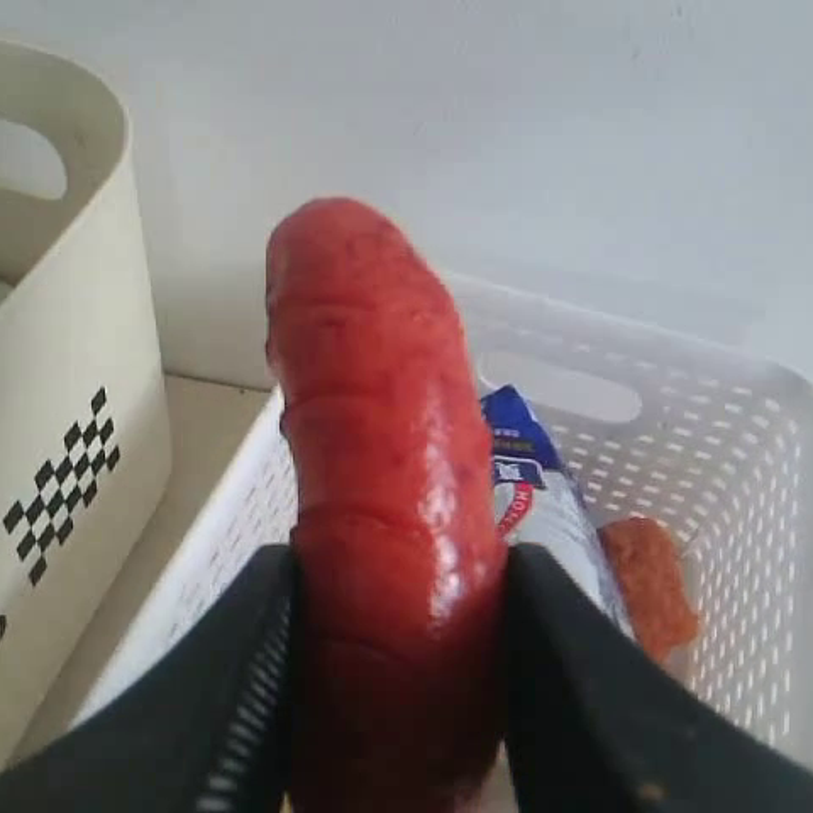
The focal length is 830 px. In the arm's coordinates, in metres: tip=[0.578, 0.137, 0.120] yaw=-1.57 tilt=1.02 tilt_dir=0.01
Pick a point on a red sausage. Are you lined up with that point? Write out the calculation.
Red sausage: pixel (368, 390)
Going straight down, the gripper lands at: (407, 608)
Offset right in the picture ≈ -0.006 m
Offset up in the picture ≈ 0.012 m
Picture right, in the arm's axes = (cos(yaw), sin(yaw)) = (cos(-1.57), sin(-1.57)) = (0.001, -1.000)
Picture up, in the arm's axes = (-sin(yaw), cos(yaw)) = (1.000, 0.001)
Move = offset right · picture right + offset up · picture up = -0.006 · (0.001, -1.000) + 0.012 · (1.000, 0.001) = (0.012, 0.006) m
New position = tip + move = (0.578, 0.137) + (0.012, 0.006) = (0.590, 0.143) m
Length of the move = √(0.012² + 0.006²) = 0.013 m
Lined up (within 0.02 m)? 0.013 < 0.02, so yes
